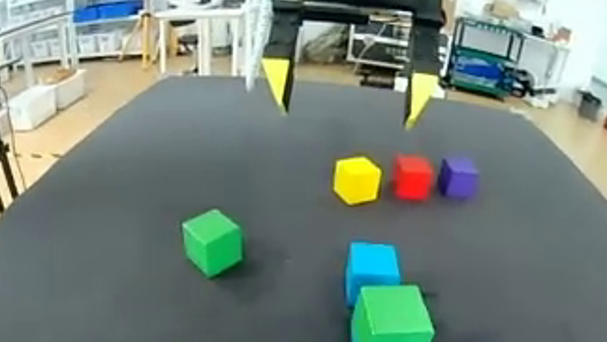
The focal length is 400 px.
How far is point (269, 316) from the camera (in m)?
0.239
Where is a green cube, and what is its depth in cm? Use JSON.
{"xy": [393, 327], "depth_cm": 16.8}
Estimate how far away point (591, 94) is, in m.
3.732
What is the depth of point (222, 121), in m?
0.477
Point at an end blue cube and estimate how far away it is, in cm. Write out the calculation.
Position in the image: (373, 264)
Endpoints: (346, 274), (399, 274)
Size in the image = 399 - 346 = 53 px
Physical size ≈ 3.2 cm
Distance = focal length · physical size / size in the image = 400 · 3.2 / 53 = 24.2 cm
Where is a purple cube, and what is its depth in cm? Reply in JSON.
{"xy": [459, 177], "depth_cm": 37.8}
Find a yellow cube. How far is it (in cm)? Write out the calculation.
Position in the image: (356, 177)
Endpoints: (333, 180), (380, 180)
Size in the image = 380 - 333 = 47 px
Physical size ≈ 4.2 cm
Distance = focal length · physical size / size in the image = 400 · 4.2 / 47 = 35.7 cm
